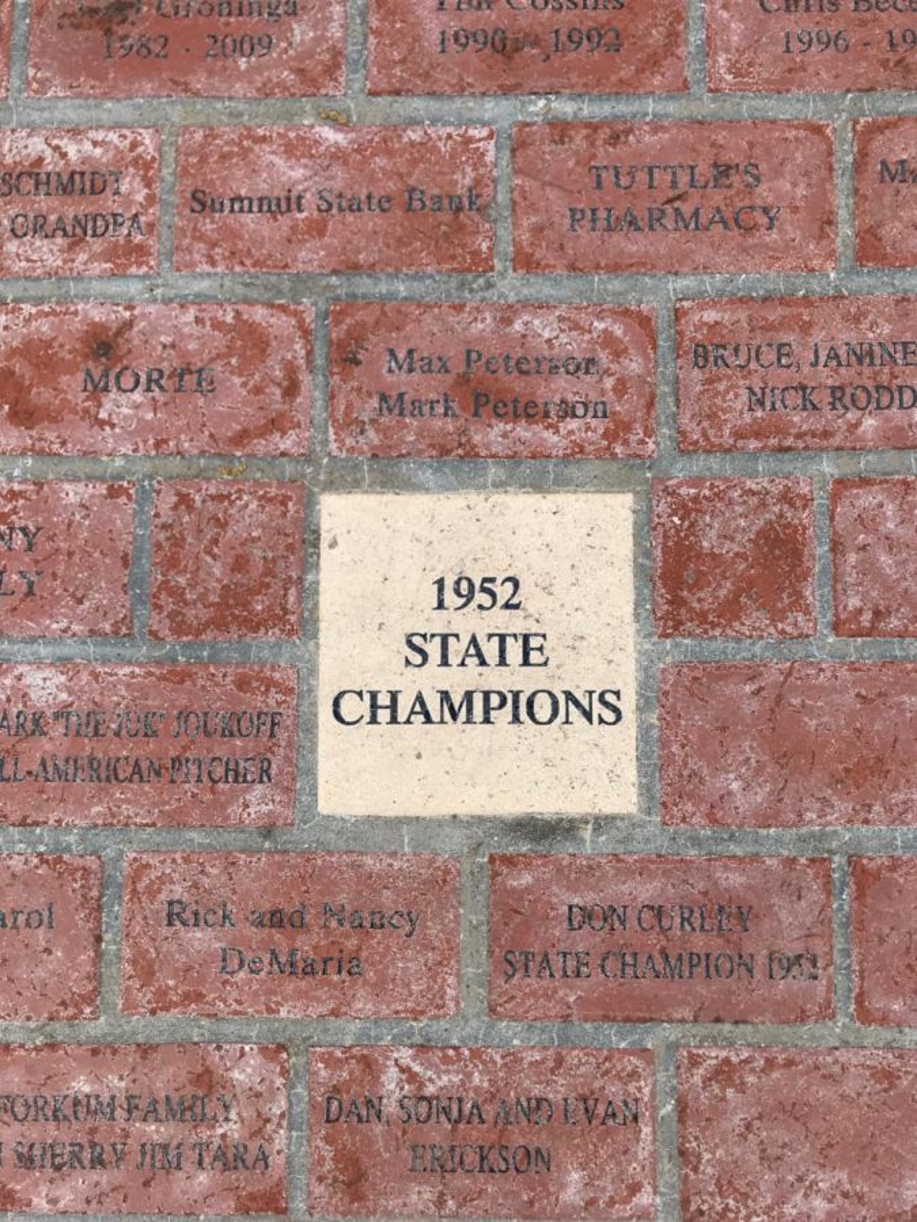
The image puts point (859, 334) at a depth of 44.2 inches.
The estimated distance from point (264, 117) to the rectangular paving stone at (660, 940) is 21.9 inches.
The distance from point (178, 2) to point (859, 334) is 18.4 inches.
